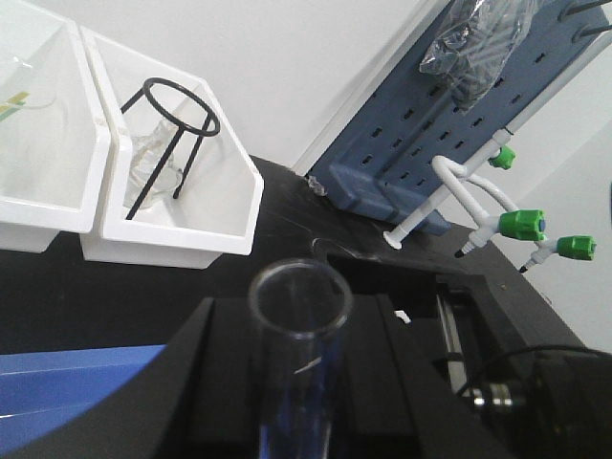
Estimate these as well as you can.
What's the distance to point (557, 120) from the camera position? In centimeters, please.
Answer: approximately 115.8 cm
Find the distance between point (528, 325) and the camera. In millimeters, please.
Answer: approximately 1058 mm
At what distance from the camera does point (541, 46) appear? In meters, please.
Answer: approximately 0.862 m
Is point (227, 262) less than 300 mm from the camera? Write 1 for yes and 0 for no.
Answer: 0
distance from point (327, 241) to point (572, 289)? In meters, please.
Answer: approximately 0.930 m
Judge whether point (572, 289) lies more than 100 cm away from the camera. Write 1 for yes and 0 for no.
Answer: 1
